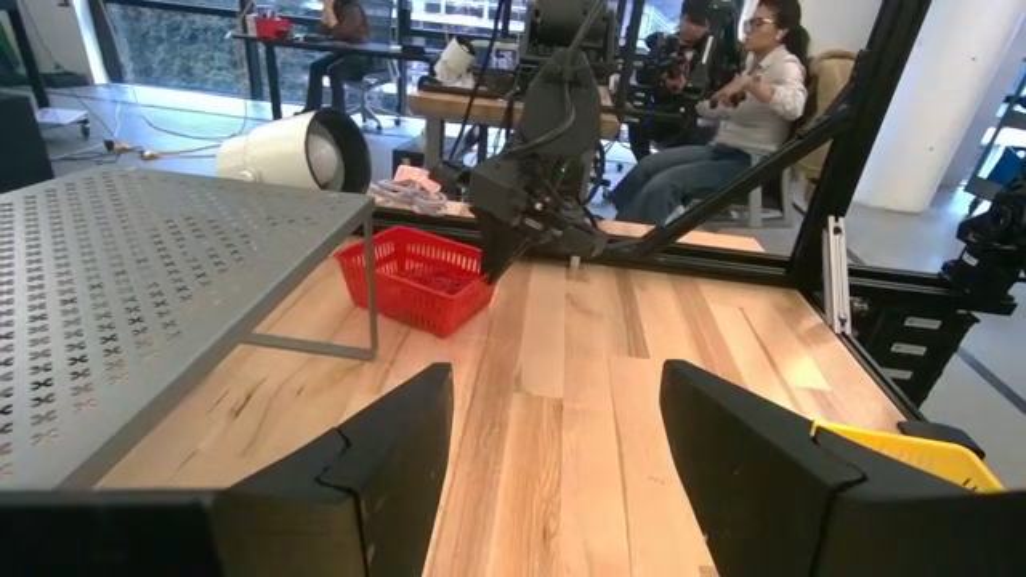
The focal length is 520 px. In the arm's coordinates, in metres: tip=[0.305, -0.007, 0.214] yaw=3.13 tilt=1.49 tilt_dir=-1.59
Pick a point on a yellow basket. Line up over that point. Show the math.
Yellow basket: at (946, 459)
Spot straight below the gripper: below the image
Error right in the image ~ 0.304 m
Error up in the image ~ 0.187 m
Image right, in the arm's axes = (cos(yaw), sin(yaw)) = (cos(3.13), sin(3.13)) = (-1.000, 0.012)
Image up, in the arm's axes = (-sin(yaw), cos(yaw)) = (-0.012, -1.000)
Move = error right * image right + error up * image up = 0.304 * (-1.000, 0.012) + 0.187 * (-0.012, -1.000) = (-0.306, -0.183) m
Target = tip + move = (0.305, -0.007) + (-0.306, -0.183) = (-0.001, -0.190) m
Length of the move = sqrt((-0.306)**2 + (-0.183)**2) = 0.357 m
Already lined up (within 0.02 m)? 0.357 >= 0.02, so no
